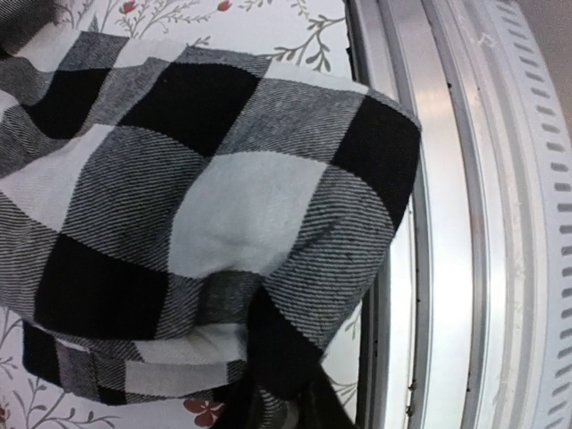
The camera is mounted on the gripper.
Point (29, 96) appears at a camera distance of 11.3 cm.
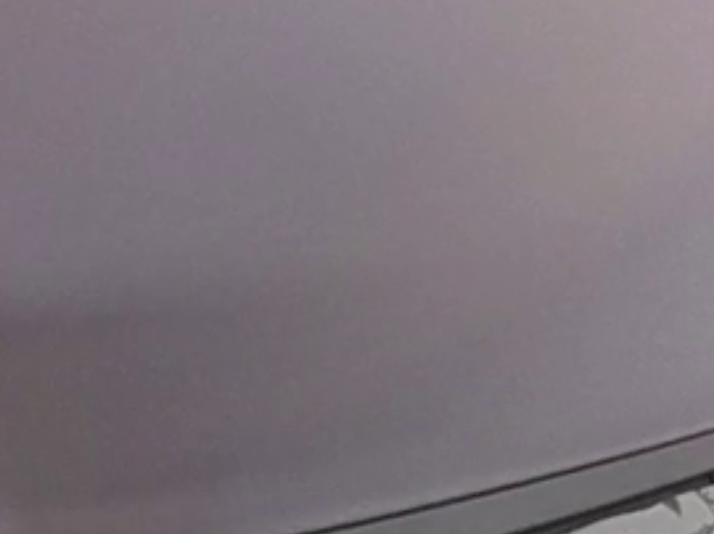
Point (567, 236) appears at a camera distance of 26.0 cm.
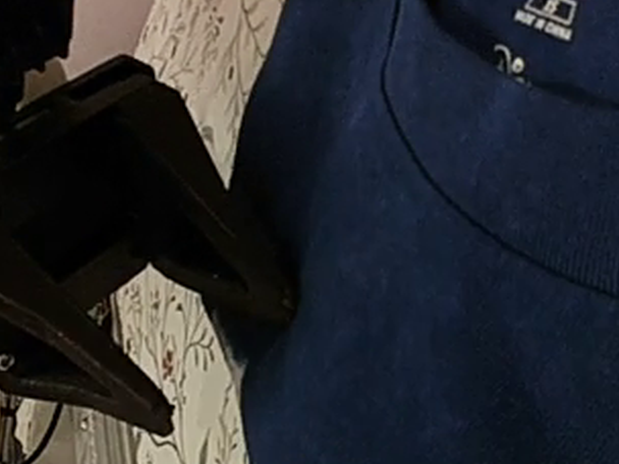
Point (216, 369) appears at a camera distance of 26.1 cm.
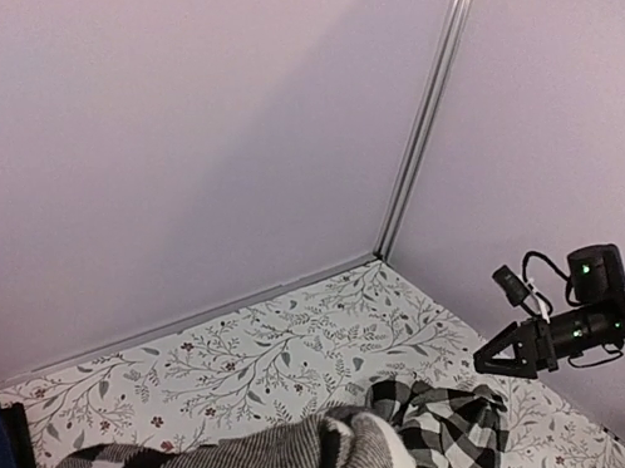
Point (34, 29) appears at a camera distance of 33.2 cm.
